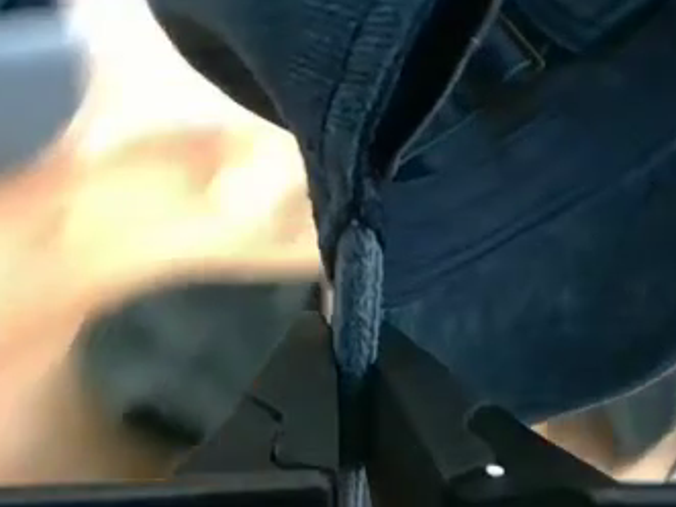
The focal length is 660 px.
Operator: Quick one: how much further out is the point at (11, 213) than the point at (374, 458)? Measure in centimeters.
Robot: About 35.1cm.
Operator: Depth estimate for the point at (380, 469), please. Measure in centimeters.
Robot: About 8.6cm.
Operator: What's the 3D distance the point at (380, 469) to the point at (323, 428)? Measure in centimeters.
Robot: About 1.9cm.
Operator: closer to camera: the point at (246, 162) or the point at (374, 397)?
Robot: The point at (374, 397).
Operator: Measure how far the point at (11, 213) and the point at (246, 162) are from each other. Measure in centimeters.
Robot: About 22.5cm.
